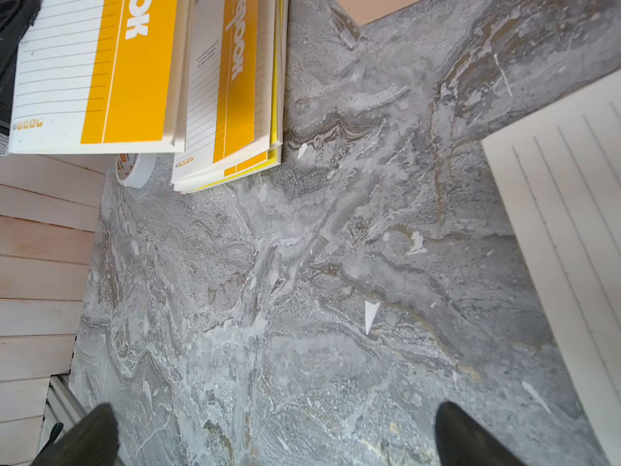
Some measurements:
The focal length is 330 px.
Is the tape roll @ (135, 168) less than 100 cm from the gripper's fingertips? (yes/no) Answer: yes
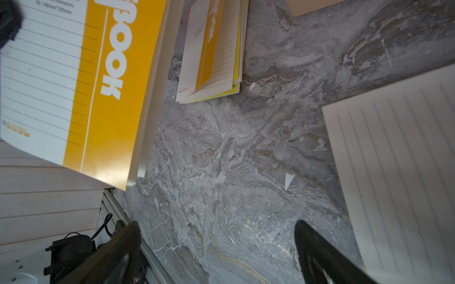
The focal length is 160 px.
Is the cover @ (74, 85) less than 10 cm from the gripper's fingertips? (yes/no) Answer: no
